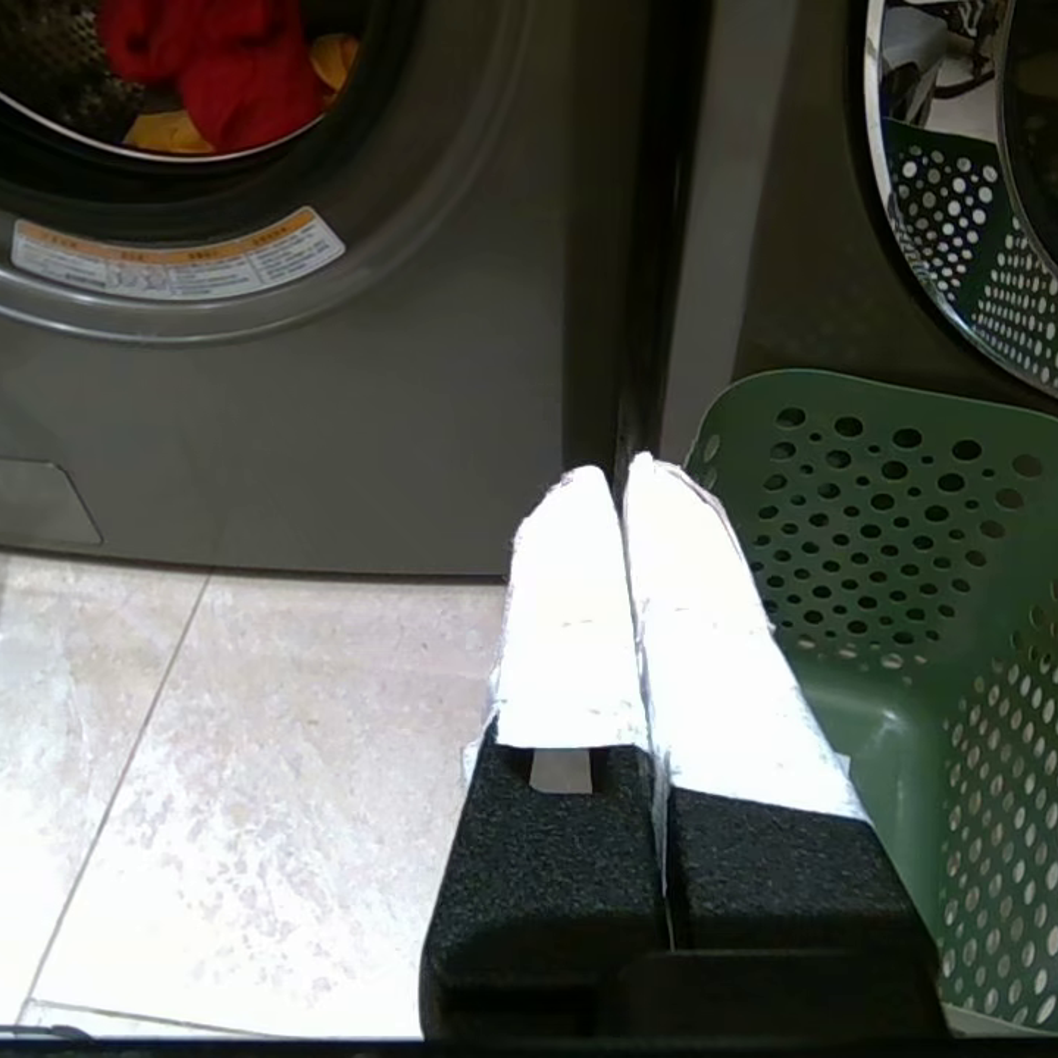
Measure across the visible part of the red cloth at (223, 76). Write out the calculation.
True span ≈ 14.9 cm
Edge pixels: (121, 76), (315, 76)
Apparent span = 315 − 121 = 194 px
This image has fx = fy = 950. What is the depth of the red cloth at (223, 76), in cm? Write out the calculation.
Depth = focal length × true span ÷ apparent span = 950 × 14.9 ÷ 194 = 73.0 cm
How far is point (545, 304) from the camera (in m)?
0.646
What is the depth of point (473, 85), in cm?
55.5
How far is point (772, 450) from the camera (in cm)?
67.2
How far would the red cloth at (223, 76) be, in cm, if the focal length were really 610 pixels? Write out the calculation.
Depth = focal length × true span ÷ apparent span = 610 × 14.9 ÷ 194 = 46.9 cm
